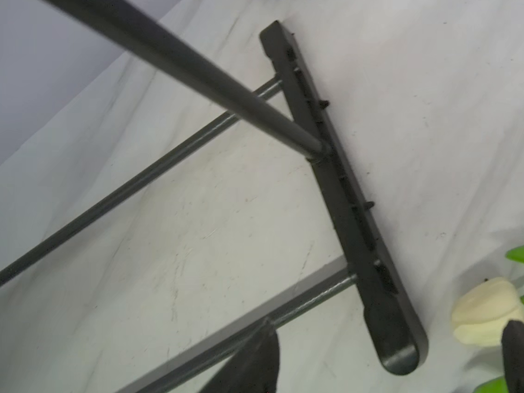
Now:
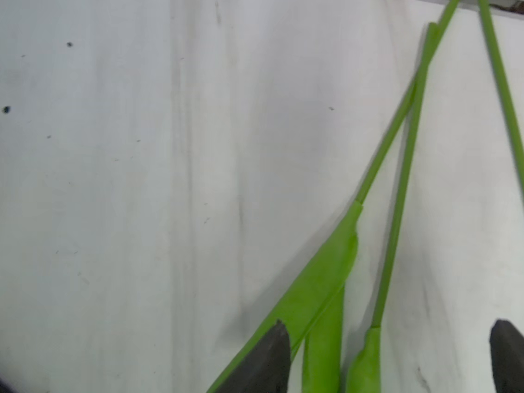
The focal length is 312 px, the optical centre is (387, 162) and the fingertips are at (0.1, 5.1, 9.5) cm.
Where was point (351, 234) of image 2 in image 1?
out of view
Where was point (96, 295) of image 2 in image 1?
[430, 137]
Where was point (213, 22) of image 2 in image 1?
out of view
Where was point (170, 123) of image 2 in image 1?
out of view
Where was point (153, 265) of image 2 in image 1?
[482, 145]
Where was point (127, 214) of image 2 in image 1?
[479, 101]
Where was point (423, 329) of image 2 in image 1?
out of view
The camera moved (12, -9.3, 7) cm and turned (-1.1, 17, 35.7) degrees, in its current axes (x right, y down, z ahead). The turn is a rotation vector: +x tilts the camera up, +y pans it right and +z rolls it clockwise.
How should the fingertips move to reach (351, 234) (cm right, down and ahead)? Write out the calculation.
Same point in image 1: out of view, so can't triangulate
Estimated depth ≈ 15.8 cm
Right of the camera ≈ -1.8 cm
Down from the camera ≈ 3.4 cm
Offset = (right, down, depth) - fingertips = (-1.8, 3.4, 15.8) - (0.1, 5.1, 9.5) = (-1.9, -1.7, 6.3) cm
Between the fingers? no
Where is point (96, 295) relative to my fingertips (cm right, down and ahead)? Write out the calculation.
Same point in image 1: (430, 137)
Lens distortion: small
With the camera's turn undone = (430, 137) rotated by (1.1, -17, -35.7) degrees = (318, 139)
Disparity in x = 318 - 96 = 222 px
Pixels from centre = 318 - 387 = -69 px
Depth = (focal length × move right - pixels from centre × move ahead) / disparity = (312 × 12 - (-69) × 7) / 222 = (3744 - (-483)) / 222 = 4227 / 222 = 19.0 cm
Right of the camera ≈ -17.8 cm
Down from the camera ≈ 7.6 cm
Offset = (right, down, depth) - fingertips = (-17.8, 7.6, 19.0) - (0.1, 5.1, 9.5) = (-17.9, 2.5, 9.5) cm
Between the fingers? no
